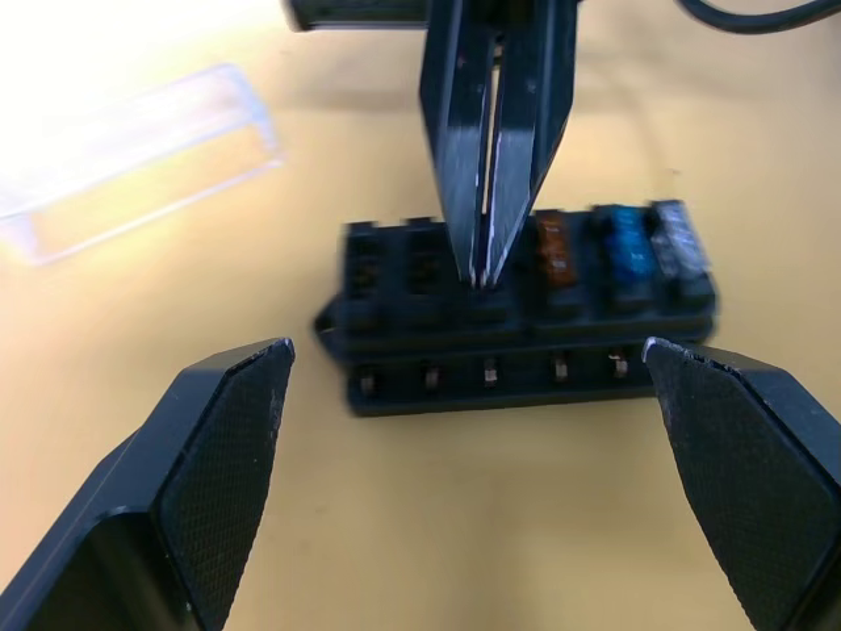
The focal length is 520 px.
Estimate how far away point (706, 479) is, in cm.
8.0
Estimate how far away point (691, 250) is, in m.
0.12
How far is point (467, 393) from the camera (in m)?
0.13
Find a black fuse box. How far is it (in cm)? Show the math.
Location: (425, 342)
Endpoints: (315, 323), (715, 295)
Apparent size = sqrt((715 - 315)^2 + (323 - 295)^2) = 401 px
Physical size: about 10.5 cm
Distance = focal length * physical size / apparent size = 520 * 10.5 / 401 = 13.6 cm
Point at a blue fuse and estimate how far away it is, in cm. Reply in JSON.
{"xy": [632, 257], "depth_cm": 12.4}
